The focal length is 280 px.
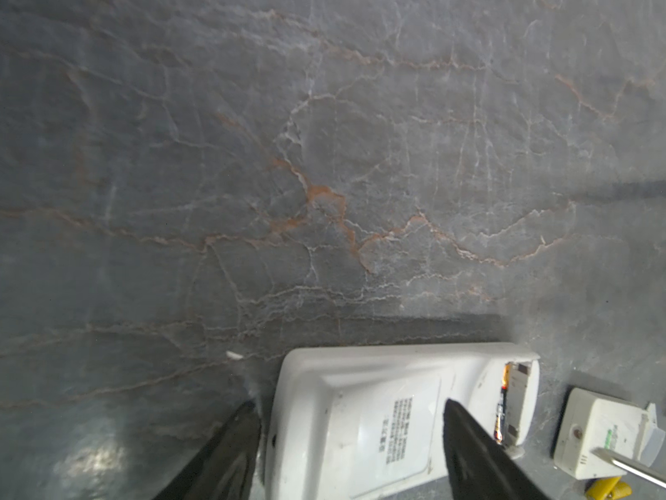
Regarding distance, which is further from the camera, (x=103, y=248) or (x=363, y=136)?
(x=363, y=136)

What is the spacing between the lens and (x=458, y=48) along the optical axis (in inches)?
5.00

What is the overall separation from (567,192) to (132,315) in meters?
0.237

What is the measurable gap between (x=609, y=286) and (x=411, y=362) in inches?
8.71

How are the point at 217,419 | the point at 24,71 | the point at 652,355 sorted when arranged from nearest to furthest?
1. the point at 24,71
2. the point at 217,419
3. the point at 652,355

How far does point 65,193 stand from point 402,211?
10.9 cm

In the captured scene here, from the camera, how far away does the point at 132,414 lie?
87 millimetres

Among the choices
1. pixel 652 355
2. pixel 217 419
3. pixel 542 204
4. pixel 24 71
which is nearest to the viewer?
pixel 24 71

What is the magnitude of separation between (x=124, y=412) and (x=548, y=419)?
0.815 ft

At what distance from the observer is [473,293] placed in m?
0.144

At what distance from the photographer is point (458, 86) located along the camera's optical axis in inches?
5.07

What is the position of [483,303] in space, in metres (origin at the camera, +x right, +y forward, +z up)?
(0.084, 0.148, -0.028)

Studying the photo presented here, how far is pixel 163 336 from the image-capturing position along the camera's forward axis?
0.088 metres

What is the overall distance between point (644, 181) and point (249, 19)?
324 millimetres

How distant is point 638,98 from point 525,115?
152mm

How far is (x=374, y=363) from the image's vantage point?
0.338 ft

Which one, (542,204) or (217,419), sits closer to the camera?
(217,419)

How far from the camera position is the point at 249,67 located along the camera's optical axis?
0.303ft

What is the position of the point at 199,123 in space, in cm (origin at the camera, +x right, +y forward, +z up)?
(-4.0, 8.8, 3.5)

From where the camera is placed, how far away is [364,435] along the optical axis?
3.94 inches

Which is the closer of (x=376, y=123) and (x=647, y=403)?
(x=376, y=123)

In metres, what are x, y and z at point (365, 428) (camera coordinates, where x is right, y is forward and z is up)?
(0.012, 0.100, -0.061)

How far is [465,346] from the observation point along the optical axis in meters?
0.128

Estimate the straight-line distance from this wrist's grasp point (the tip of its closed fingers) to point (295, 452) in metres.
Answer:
0.022

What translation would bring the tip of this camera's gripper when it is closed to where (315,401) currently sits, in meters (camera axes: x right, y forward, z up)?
(-0.012, 0.003, 0.004)

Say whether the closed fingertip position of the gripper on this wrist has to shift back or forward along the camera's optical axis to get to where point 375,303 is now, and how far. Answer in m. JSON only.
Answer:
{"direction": "forward", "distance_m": 0.026}

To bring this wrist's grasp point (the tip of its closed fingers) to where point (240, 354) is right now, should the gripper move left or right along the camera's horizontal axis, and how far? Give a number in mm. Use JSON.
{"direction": "left", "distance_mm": 37}
